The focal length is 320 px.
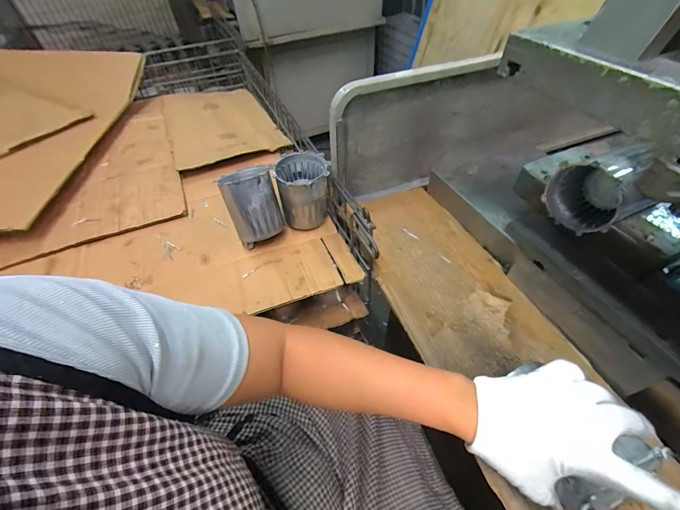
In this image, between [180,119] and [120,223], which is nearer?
[120,223]

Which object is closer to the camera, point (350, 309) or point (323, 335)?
point (323, 335)

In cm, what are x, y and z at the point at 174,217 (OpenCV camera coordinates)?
(-33.6, -7.7, 64.2)

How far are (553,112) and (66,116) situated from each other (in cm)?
114.9

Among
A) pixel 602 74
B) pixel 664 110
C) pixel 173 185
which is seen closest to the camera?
pixel 664 110

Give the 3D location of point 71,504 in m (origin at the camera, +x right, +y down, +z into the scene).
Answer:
(-0.123, 0.114, 0.145)

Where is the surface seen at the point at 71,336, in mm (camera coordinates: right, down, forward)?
(-147, 44, 172)

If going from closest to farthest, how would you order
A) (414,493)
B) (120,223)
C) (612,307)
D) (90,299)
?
(90,299)
(612,307)
(414,493)
(120,223)

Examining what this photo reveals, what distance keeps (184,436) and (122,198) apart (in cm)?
63.6

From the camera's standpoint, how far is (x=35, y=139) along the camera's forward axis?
2.520ft

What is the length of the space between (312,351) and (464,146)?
2.061 ft

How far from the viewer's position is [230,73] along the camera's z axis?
4.343 feet

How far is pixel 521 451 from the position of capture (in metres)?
0.277

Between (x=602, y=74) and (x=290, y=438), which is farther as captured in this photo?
(x=290, y=438)

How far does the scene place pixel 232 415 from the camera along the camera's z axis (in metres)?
0.452

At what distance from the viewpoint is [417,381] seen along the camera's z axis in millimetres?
308

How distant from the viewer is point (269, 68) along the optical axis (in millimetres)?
2154

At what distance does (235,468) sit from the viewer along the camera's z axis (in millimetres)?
241

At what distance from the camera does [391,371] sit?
0.315 meters

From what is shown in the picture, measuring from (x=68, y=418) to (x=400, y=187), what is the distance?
689 mm

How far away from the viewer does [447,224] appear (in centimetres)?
61.9

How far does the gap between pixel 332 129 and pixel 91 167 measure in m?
0.621

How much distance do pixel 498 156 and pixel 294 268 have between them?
0.511 meters
